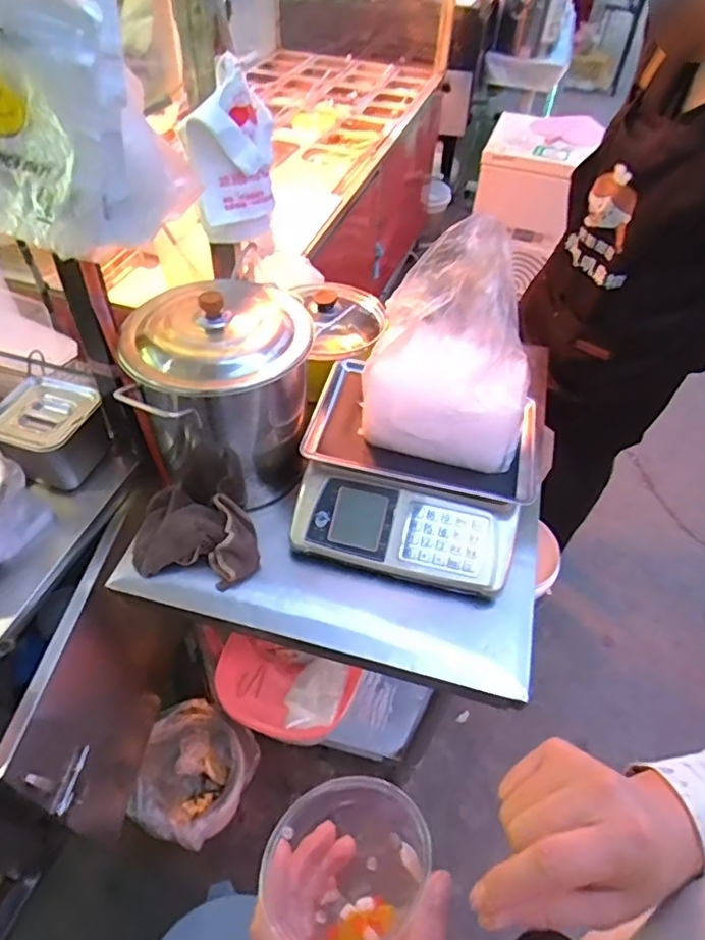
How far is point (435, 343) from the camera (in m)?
0.729
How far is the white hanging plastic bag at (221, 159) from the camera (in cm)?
93.6
